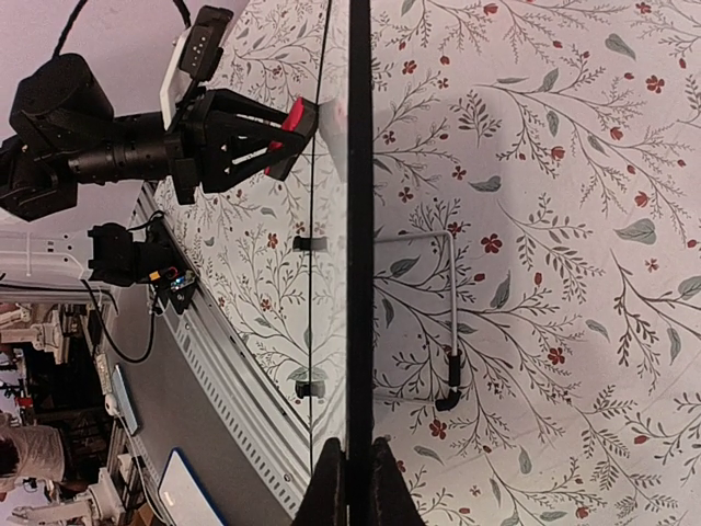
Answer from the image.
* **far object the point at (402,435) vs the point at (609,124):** point at (402,435)
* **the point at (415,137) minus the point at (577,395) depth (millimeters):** 96
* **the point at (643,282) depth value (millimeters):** 217
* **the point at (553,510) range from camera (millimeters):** 235
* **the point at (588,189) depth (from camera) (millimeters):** 245
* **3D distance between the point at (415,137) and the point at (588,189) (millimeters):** 164
